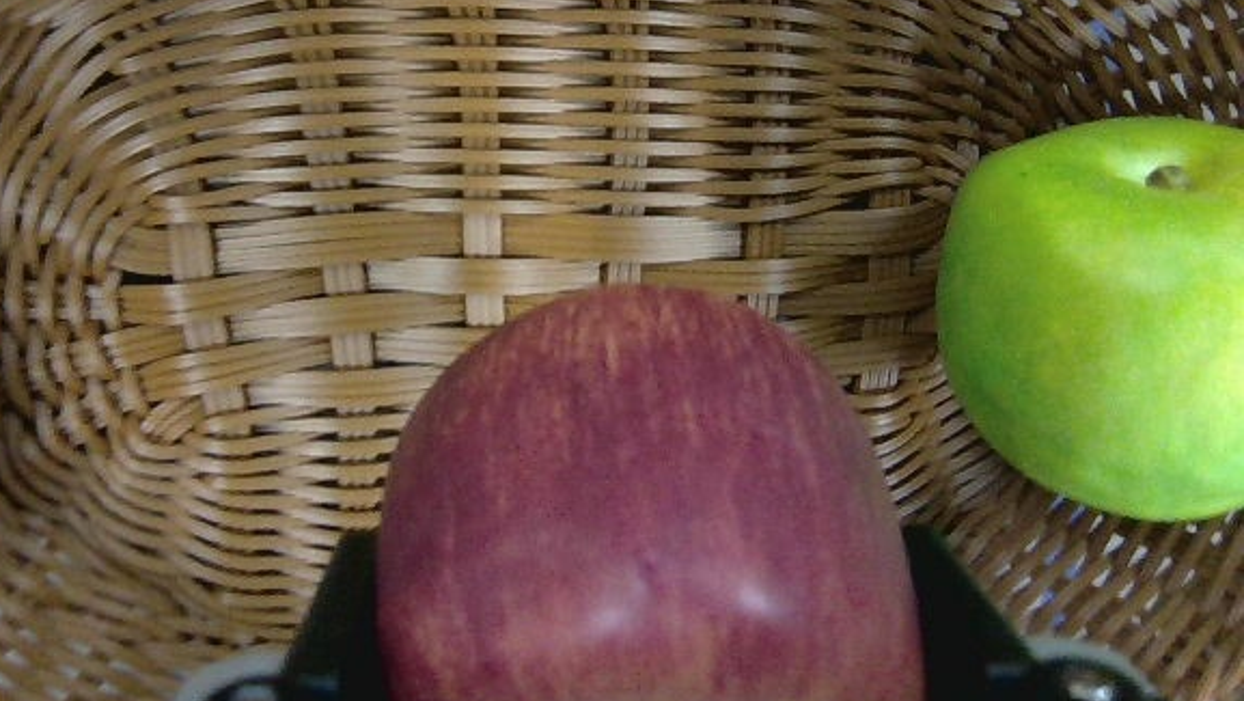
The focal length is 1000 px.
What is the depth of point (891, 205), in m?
0.240
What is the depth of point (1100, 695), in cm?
10.2
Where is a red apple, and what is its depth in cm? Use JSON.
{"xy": [643, 525], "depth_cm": 11.6}
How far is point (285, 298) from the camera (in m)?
0.217
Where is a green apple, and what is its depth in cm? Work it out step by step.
Position in the image: (1094, 249)
Endpoints: (1090, 124), (1090, 505)
Size in the image = 505 - 124 = 381 px
True size ~ 7.6 cm
Depth = focal length * true size / size in the image = 1000 * 7.6 / 381 = 19.9 cm
